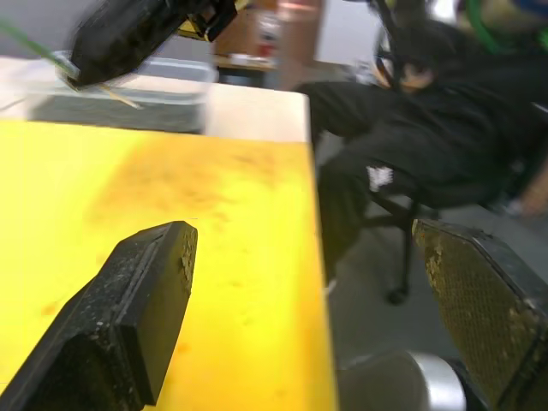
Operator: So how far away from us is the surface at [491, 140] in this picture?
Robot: The depth is 86.0 cm.
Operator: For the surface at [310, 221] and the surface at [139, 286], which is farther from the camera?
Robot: The surface at [310, 221] is further.
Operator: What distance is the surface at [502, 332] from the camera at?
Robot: 6.4 cm, roughly.
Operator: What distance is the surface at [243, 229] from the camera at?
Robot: Around 24.7 cm.
